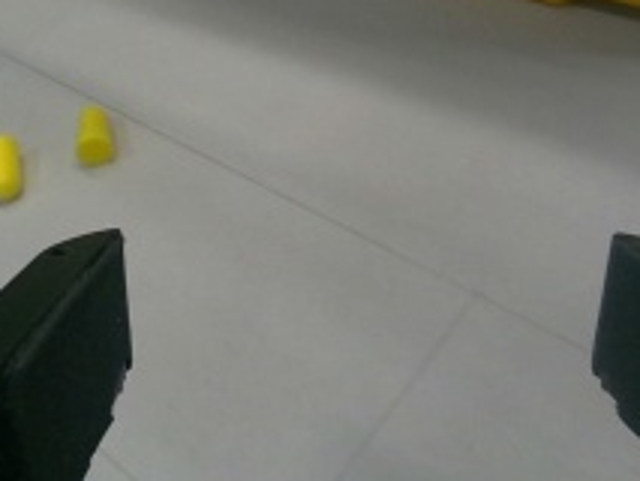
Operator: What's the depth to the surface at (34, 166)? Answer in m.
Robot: 0.237 m
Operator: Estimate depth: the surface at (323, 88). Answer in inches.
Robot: 9.7 in
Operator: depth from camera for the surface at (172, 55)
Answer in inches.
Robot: 10.6 in
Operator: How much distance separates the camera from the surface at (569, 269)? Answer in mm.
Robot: 187 mm
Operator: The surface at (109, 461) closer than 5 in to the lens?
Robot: No
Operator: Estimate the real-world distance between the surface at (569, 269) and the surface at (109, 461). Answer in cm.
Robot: 13.5 cm
